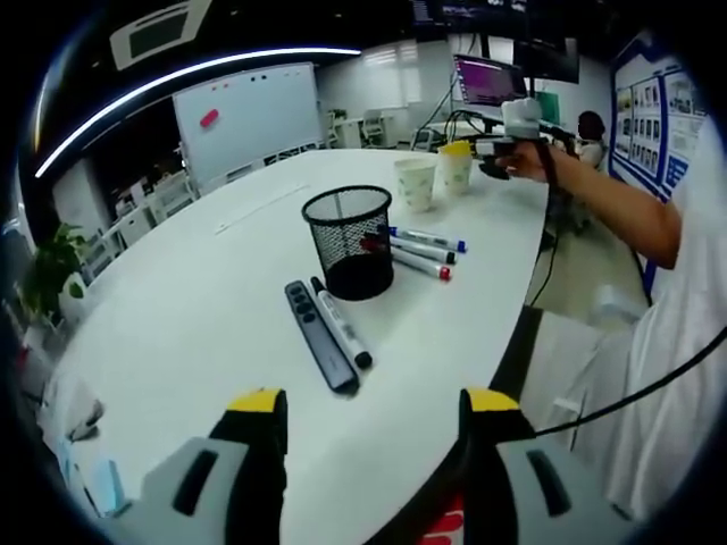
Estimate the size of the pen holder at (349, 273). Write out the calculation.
Actual size ≈ 12.7 cm
Edges: (346, 187), (348, 299)
Size in pixels = √((348 - 346)² + (299 - 187)²) = 112 px
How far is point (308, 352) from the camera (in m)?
0.214
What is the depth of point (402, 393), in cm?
17.3
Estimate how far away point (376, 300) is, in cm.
25.7
